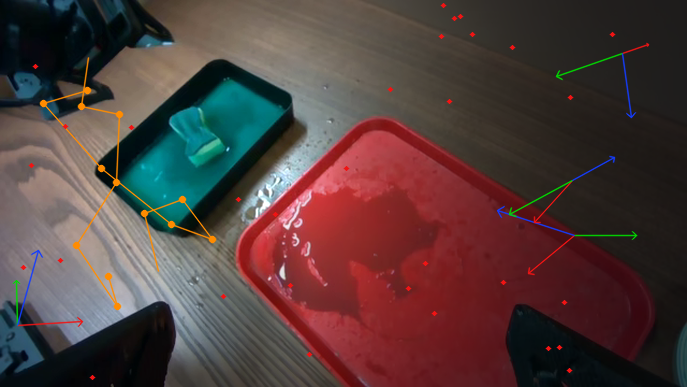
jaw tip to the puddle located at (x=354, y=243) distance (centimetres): 34.9
